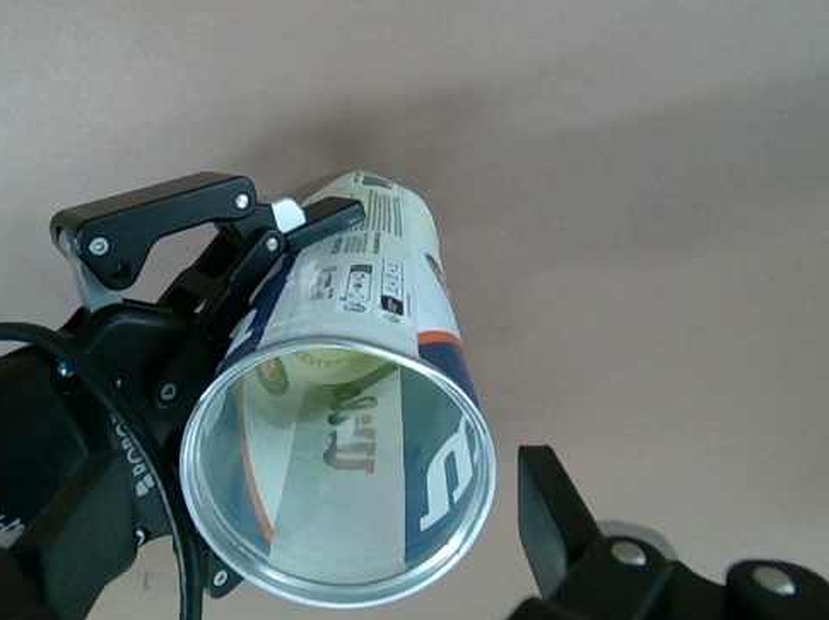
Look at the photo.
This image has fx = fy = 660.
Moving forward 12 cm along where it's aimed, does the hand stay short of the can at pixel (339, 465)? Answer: No
